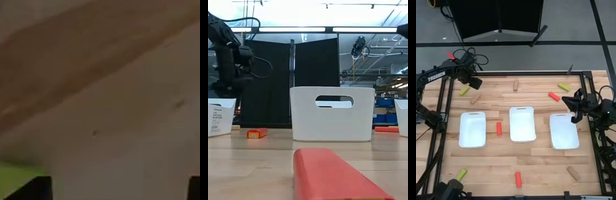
How far is the spot at pixel 92,94 away from the block at 10,178? Give it in cm. Reply in plain English.
Answer: A string stretched from the spot at pixel 92,94 to the block at 10,178 would measure 5.1 cm.
If I drew a straight line from the spot at pixel 111,172 to the spot at pixel 132,38, how long would it be? Give it in cm. Reply in plain English.
Answer: Straight-line distance, the spot at pixel 111,172 to the spot at pixel 132,38: 6.1 cm.
Is the block at 10,178 in excess of 36 cm from the lens?
Answer: No
What's the length of the vector from the spot at pixel 27,19 to the spot at pixel 58,76? Give it in cm. Reply in plain English.
Answer: The spot at pixel 27,19 and the spot at pixel 58,76 sit about 2.8 cm from each other.
